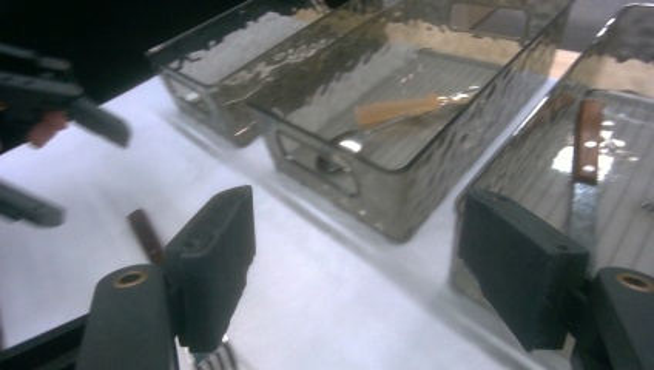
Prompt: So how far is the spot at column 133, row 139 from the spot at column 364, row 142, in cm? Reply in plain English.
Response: The distance separating the spot at column 133, row 139 and the spot at column 364, row 142 is roughly 28.5cm.

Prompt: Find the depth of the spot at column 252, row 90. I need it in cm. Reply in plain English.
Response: Measured from the camera, the spot at column 252, row 90 is 33.2cm away.

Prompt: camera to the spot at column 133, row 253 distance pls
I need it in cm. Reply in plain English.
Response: The distance from the camera to the spot at column 133, row 253 is 28.4cm.

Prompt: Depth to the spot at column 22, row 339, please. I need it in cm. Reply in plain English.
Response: In camera coordinates, the spot at column 22, row 339 has a depth of 24.7cm.

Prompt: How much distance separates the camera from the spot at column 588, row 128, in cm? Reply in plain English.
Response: The estimated depth of the spot at column 588, row 128 from the camera is 26.4cm.

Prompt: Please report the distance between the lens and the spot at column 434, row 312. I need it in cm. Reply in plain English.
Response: From the lens, the spot at column 434, row 312 is about 20.7cm away.

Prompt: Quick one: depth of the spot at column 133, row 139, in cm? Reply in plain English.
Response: Looking through the camera, the spot at column 133, row 139 is about 40.7cm away.

